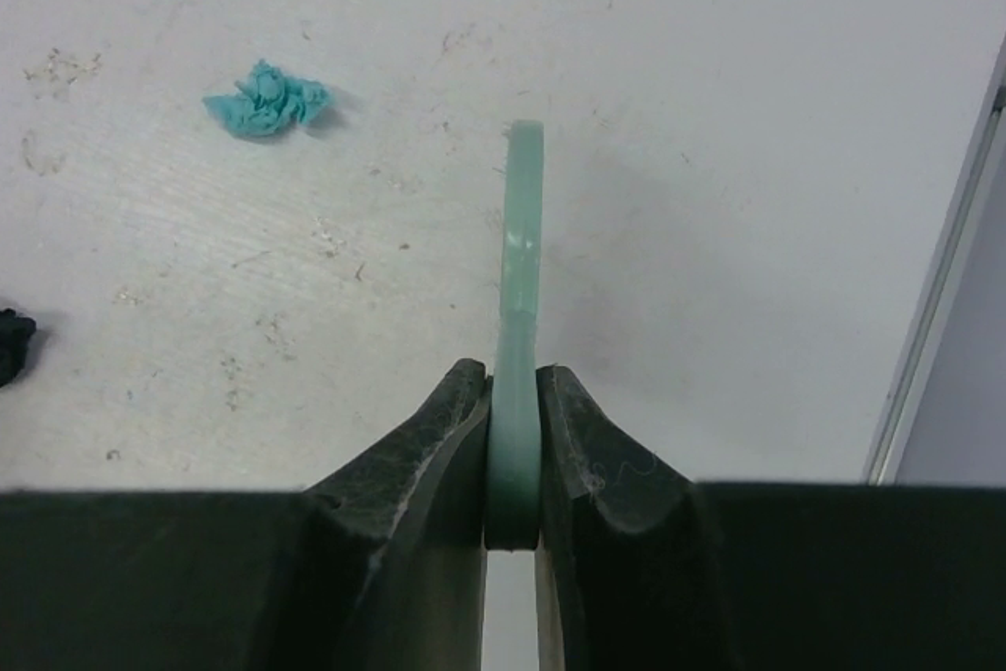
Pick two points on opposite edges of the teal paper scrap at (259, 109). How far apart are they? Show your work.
True size ≈ 5.0 cm
Endpoints: (228, 131), (304, 78)
Apparent size = √((304 - 228)² + (131 - 78)²) = 93 px
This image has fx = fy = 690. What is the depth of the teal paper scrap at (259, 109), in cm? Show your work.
Distance from the camera = focal length × true size / apparent size = 690 × 5.0 / 93 = 37.1 cm
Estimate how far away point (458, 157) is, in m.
0.39
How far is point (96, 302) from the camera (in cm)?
35.2
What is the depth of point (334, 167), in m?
0.38
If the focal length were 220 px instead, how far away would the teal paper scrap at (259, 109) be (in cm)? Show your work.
Distance from the camera = focal length × true size / apparent size = 220 × 5.0 / 93 = 11.8 cm
